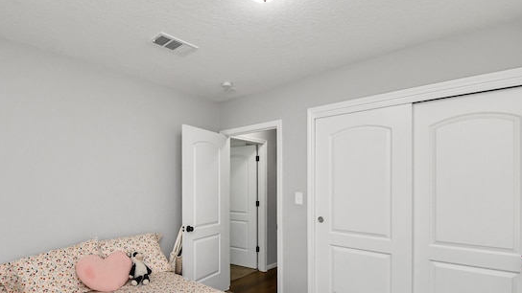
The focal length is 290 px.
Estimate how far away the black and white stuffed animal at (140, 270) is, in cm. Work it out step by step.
Endpoints: (137, 252), (137, 285)
Physical size ≈ 28.5 cm
Size in pixels = 285 - 252 = 33 px
Distance from the camera = focal length × physical size / size in pixels = 290 × 28.5 / 33 = 250.5 cm
